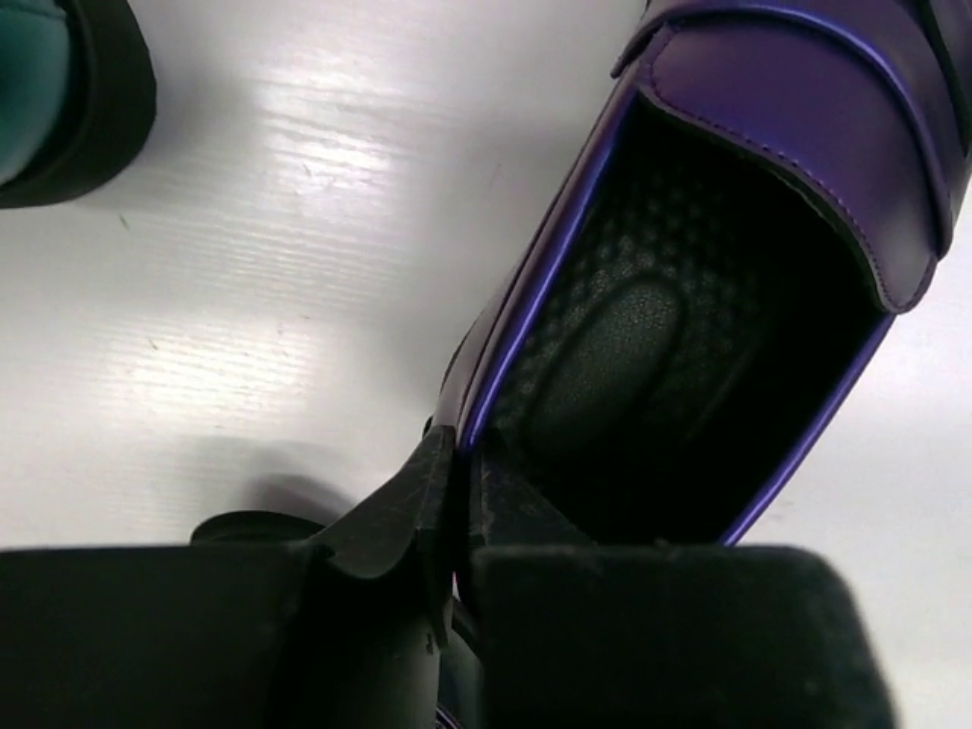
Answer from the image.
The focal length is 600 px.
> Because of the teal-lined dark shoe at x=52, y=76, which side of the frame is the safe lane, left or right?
right
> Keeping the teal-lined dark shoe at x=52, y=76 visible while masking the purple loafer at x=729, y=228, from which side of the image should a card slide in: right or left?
right
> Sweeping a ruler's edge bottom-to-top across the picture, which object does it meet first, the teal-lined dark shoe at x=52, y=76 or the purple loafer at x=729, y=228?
the purple loafer
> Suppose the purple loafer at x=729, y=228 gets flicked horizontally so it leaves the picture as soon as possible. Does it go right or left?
right
